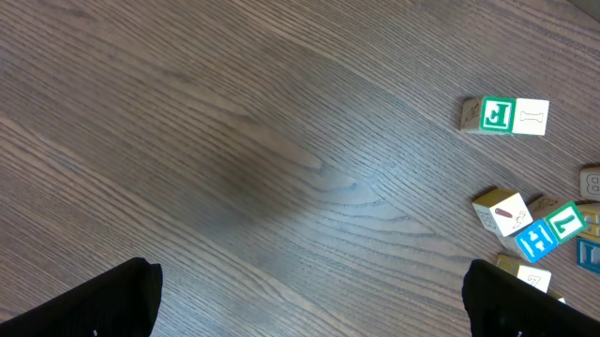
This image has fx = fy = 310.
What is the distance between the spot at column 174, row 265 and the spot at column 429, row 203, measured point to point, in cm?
25.9 cm.
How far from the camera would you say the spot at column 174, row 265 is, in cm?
29.9 cm.
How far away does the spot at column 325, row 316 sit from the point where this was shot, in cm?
30.6 cm.
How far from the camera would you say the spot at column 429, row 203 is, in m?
0.301 m.
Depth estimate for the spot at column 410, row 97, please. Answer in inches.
11.6 in.
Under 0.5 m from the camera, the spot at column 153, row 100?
Yes.
